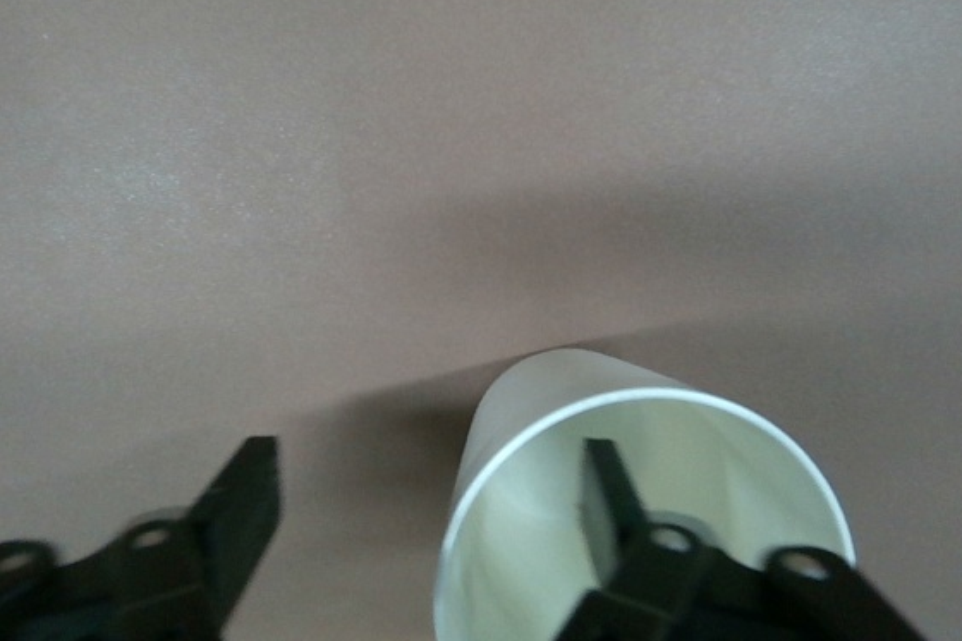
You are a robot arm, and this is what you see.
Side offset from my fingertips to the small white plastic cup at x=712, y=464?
The arm's lateral step to align the jaws with the small white plastic cup at x=712, y=464 is 8.1 cm to the right.
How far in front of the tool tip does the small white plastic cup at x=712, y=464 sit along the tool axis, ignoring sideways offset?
The approach-axis offset between the TCP and the small white plastic cup at x=712, y=464 is 2.9 cm.
